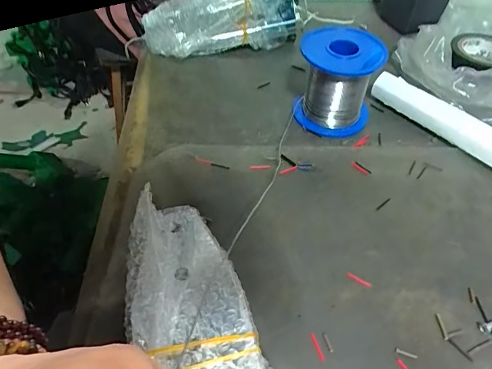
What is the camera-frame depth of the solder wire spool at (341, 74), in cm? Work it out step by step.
Edge pixels: (341, 26), (341, 137)
True span parallel to the image plane ~ 9.3 cm
Span in the image = 137 - 26 = 111 px
Focal length ~ 380 px
Distance from the camera = focal length * true span / span in the image = 380 * 9.3 / 111 = 31.8 cm
